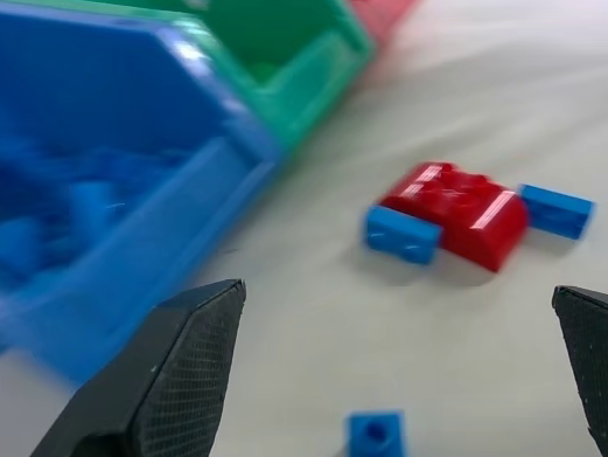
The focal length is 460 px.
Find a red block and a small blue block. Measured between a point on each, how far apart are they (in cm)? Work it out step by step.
Red block: at (482, 217), depth ≈ 18.5 cm
Small blue block: at (395, 233), depth ≈ 19.1 cm
Gap across the image ≈ 3.5 cm
Depth gap = 19.1 - 18.5 = 0.6 cm
Total distance = sqrt(gap across the image^2 + depth gap^2) = sqrt(3.5^2 + 0.6^2) = 3.6 cm
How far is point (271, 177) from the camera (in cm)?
19.6
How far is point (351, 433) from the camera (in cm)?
12.5
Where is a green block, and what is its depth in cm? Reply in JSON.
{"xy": [295, 63], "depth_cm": 22.6}
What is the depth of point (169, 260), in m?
0.156
